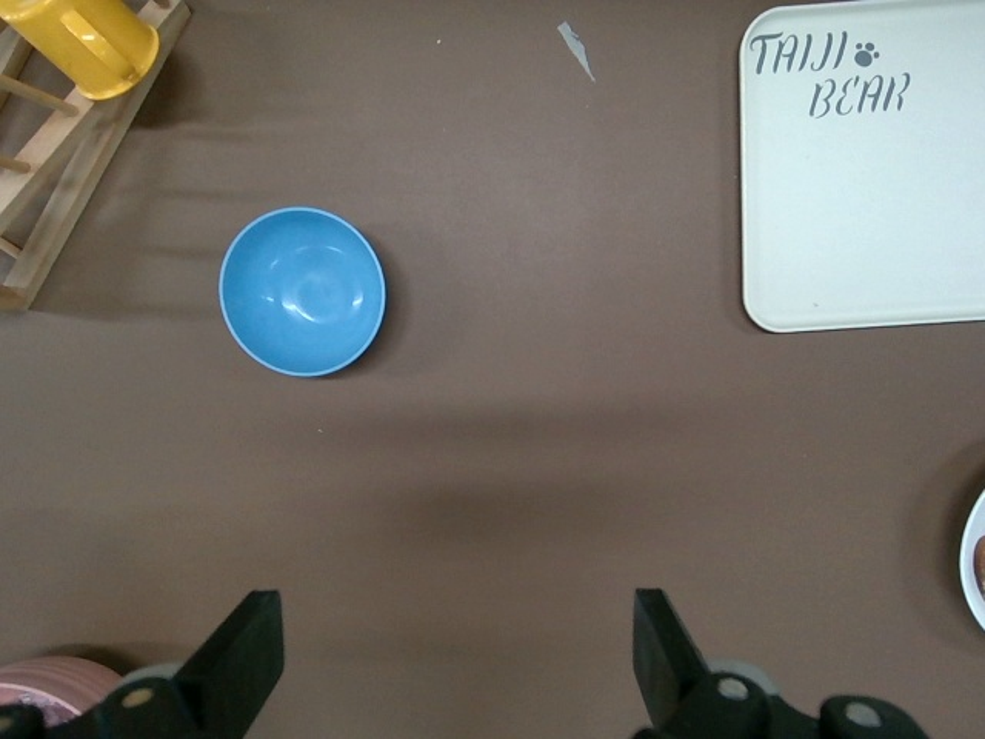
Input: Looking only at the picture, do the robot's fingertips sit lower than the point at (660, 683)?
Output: no
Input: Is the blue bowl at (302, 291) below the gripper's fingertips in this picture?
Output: no
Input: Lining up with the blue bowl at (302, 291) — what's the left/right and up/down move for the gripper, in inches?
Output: left 6.2 in and up 4.1 in
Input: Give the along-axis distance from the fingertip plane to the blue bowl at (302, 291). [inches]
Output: around 14.2 in
